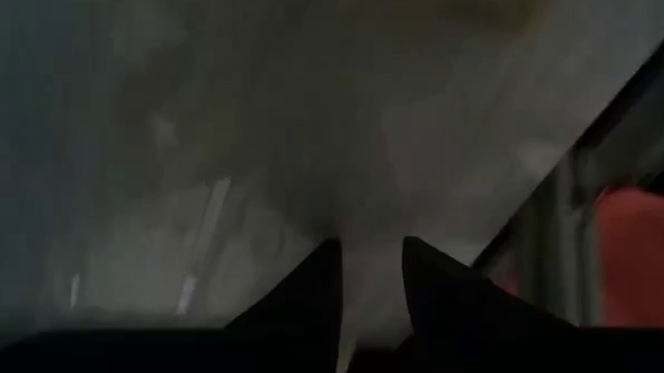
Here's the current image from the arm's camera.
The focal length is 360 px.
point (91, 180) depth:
93 mm
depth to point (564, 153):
131 mm
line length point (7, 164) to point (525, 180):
158 mm
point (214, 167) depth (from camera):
101 mm
